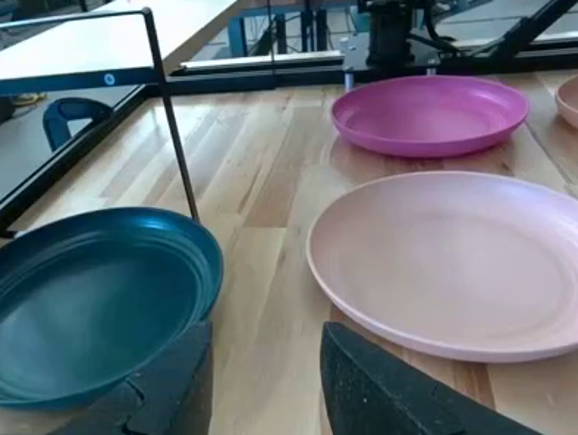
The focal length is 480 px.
Where does the pink plate at column 480, row 269 sit laterally compared with the fingertips? Give it in cm. Use a full sentence.
Answer:
In the left-right direction, the pink plate at column 480, row 269 is displaced from the claw by 16.0 cm to the right.
If the gripper moves 40 cm in the direction it points, is it still short of the pink plate at column 480, row 269, or not? (yes/no)
Answer:
no
